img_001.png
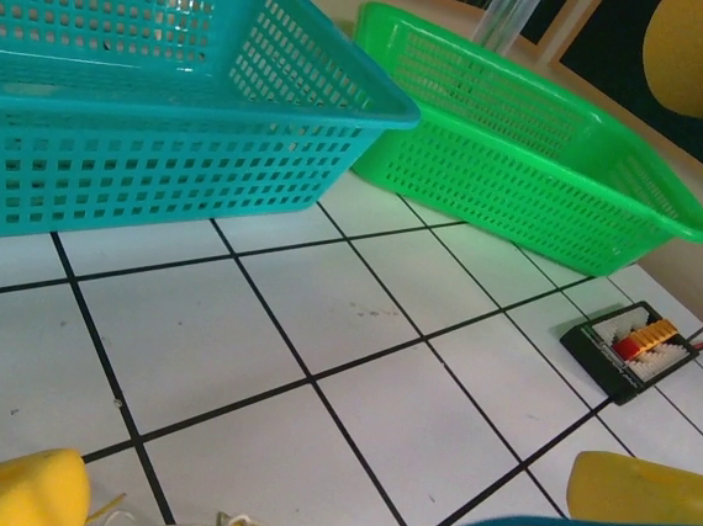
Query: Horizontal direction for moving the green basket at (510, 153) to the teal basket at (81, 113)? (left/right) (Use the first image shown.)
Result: left
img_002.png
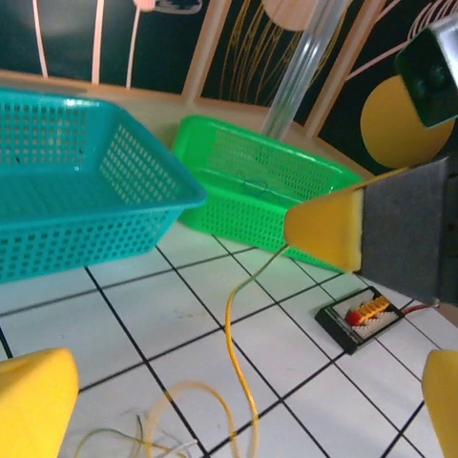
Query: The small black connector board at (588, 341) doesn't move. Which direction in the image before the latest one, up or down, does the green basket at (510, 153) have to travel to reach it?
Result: down
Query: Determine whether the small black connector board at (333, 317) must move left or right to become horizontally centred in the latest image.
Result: left
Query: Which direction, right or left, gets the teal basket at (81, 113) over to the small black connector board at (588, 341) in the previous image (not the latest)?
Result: right
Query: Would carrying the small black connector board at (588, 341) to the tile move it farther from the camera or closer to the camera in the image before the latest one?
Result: closer
